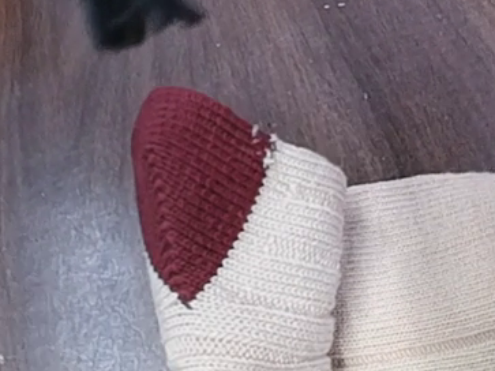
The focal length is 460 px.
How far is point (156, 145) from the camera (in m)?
0.096
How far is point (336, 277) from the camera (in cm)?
9.5
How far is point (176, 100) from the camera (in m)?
0.097
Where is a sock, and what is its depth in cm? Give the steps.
Pixel: (242, 209)
Edges: (153, 289), (337, 289)
Apparent size = 337 - 153 = 184 px
Real size ≈ 3.9 cm
Distance = focal length · real size / apparent size = 460 · 3.9 / 184 = 9.8 cm
